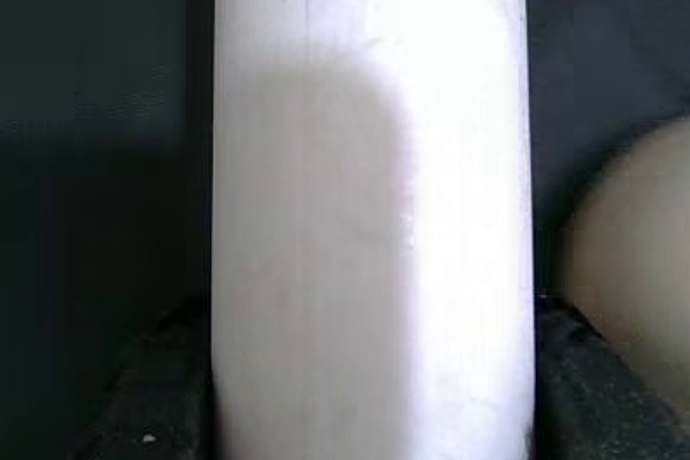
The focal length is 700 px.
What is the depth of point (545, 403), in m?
0.074
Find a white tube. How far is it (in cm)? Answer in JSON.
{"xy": [371, 276], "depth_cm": 6.9}
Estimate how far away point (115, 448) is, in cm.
6.8
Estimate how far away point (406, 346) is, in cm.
6.9
